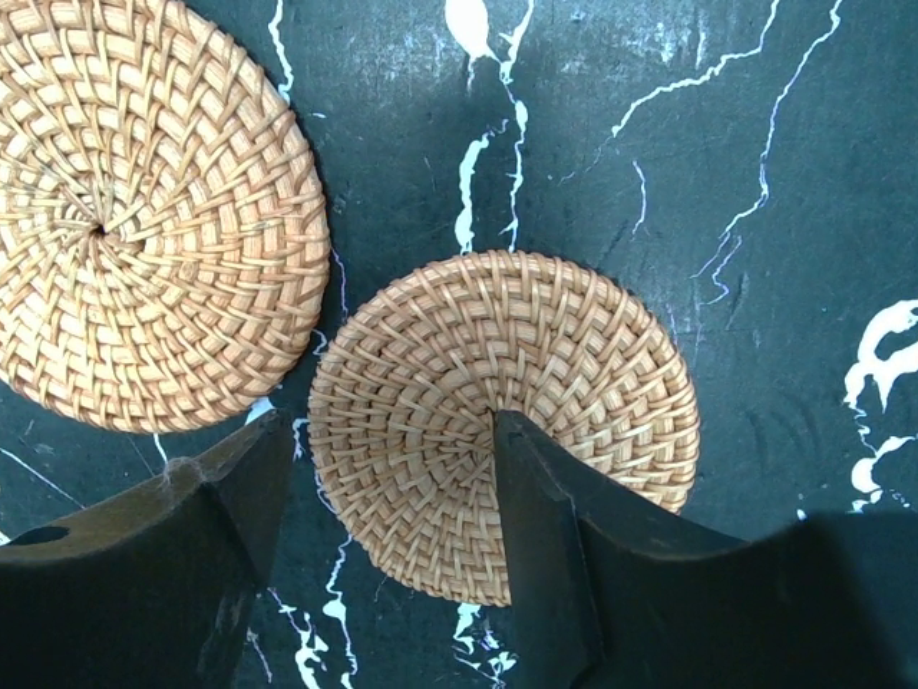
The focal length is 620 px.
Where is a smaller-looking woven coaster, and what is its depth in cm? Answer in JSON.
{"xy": [502, 330], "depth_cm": 14.1}
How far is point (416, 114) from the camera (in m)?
0.136
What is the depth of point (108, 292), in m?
0.152
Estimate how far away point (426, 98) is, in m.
0.135
